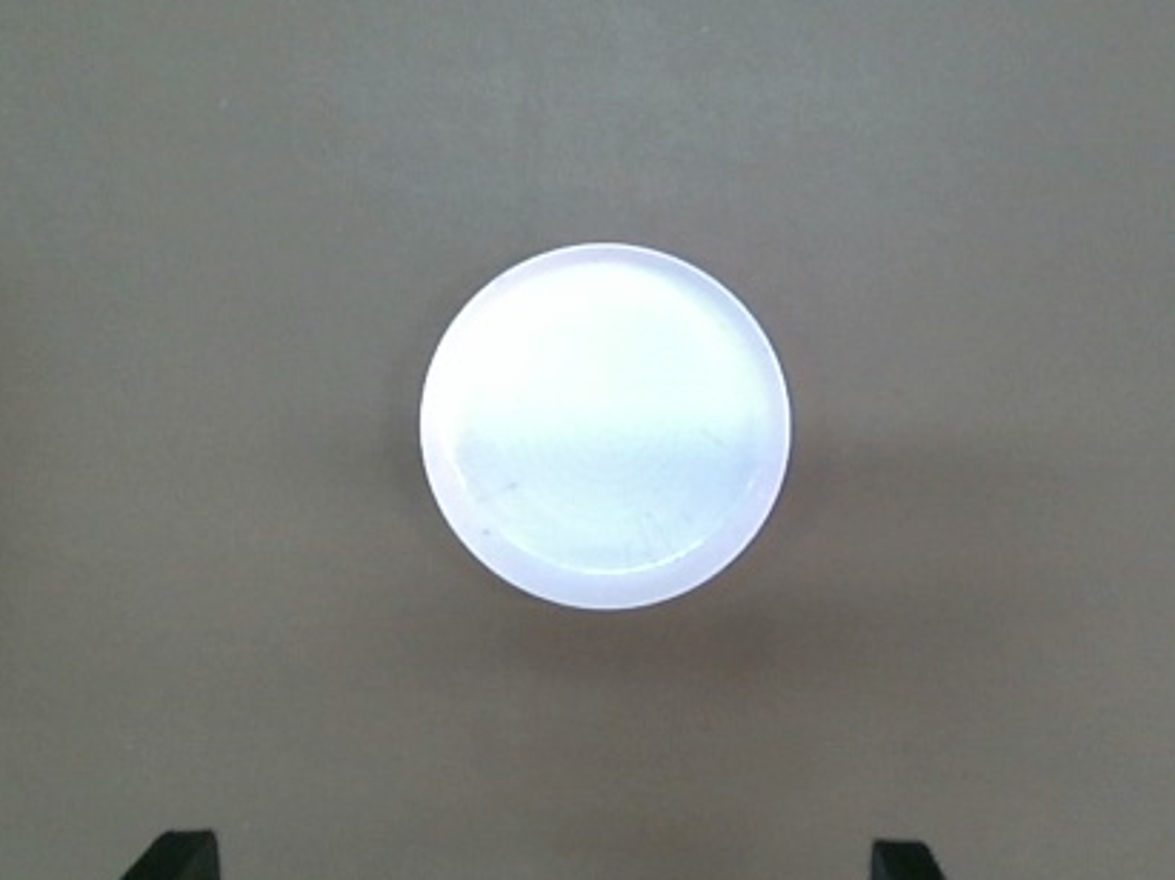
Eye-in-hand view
1. How wide does the round white plate at (x=604, y=424) measure in centimeters?
18.4 cm
